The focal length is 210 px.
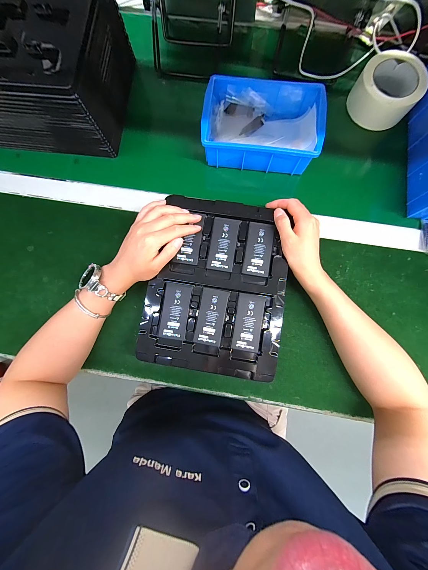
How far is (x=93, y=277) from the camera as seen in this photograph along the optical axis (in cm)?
32.6

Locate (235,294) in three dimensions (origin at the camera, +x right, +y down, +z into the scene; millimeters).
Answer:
(35, 16, 346)

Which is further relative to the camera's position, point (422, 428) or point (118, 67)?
point (118, 67)

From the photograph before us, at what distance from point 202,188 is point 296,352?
0.392 meters

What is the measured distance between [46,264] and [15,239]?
78 millimetres

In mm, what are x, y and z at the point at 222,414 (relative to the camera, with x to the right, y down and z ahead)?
(14, 216, 360)

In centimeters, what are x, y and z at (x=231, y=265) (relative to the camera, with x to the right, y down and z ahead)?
(2.8, -3.2, 35.1)

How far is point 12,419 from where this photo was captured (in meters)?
0.248

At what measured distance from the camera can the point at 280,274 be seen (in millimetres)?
342

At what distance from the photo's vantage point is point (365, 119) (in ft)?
1.334

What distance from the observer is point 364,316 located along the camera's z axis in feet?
1.089

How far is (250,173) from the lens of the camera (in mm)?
425

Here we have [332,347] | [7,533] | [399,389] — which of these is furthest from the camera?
[332,347]

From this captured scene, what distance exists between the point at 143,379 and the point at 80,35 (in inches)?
20.64

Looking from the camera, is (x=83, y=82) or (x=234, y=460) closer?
(x=234, y=460)

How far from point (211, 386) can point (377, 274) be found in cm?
35.2

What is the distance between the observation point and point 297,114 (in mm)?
411

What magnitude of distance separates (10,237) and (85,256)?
0.500ft

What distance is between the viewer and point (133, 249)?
0.323 meters

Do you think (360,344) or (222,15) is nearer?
(360,344)

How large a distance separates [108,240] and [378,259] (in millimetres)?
492

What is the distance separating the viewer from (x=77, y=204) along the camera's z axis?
0.411m

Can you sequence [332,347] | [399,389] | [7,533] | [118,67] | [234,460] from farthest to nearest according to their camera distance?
[118,67]
[332,347]
[399,389]
[234,460]
[7,533]
